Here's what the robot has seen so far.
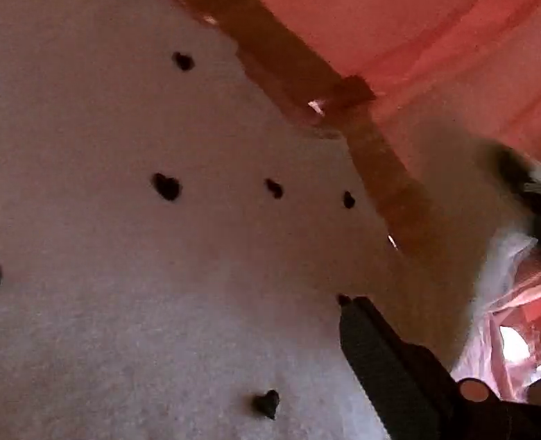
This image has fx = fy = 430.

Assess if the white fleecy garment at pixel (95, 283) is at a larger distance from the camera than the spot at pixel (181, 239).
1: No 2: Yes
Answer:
1: No
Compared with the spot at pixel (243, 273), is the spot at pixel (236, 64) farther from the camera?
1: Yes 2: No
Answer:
1: Yes
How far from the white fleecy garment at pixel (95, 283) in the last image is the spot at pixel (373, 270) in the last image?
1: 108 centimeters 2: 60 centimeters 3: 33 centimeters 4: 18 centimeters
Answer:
3: 33 centimeters
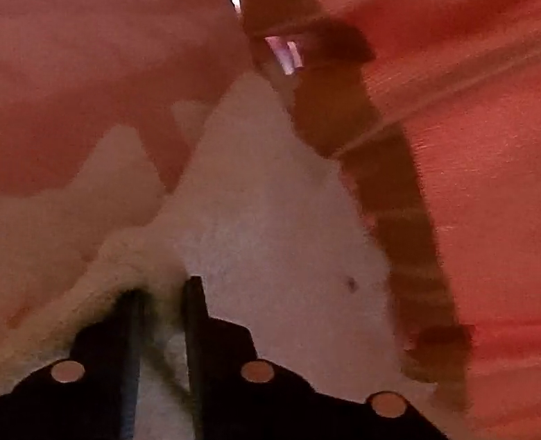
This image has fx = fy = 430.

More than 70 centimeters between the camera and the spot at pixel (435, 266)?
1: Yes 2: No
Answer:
2: No
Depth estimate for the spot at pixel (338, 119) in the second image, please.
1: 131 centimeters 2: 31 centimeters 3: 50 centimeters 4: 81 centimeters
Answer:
2: 31 centimeters
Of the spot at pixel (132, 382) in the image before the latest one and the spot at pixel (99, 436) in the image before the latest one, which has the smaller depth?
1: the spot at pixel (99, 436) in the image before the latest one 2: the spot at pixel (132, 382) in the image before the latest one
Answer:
1: the spot at pixel (99, 436) in the image before the latest one
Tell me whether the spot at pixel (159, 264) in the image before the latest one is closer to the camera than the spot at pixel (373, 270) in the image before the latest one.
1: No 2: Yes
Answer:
2: Yes
